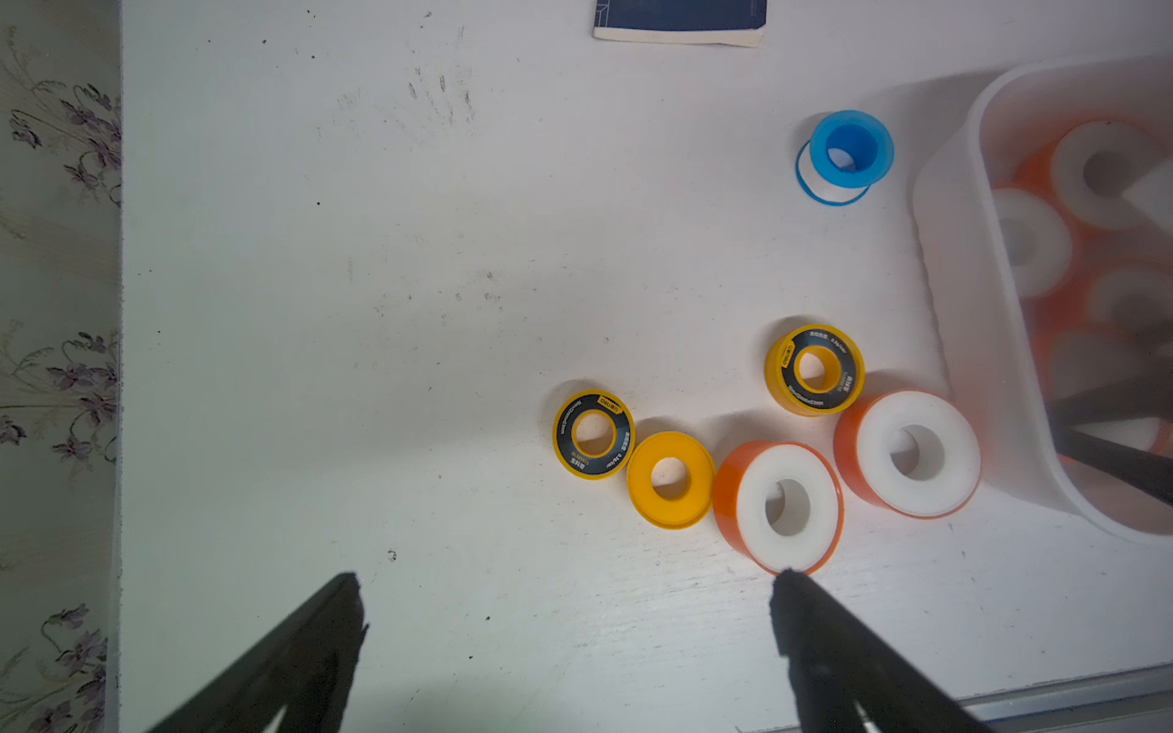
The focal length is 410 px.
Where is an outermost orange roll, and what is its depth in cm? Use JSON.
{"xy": [800, 523], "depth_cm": 24.3}
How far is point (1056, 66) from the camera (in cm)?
23.0
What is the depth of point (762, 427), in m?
0.275
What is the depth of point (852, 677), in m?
0.069
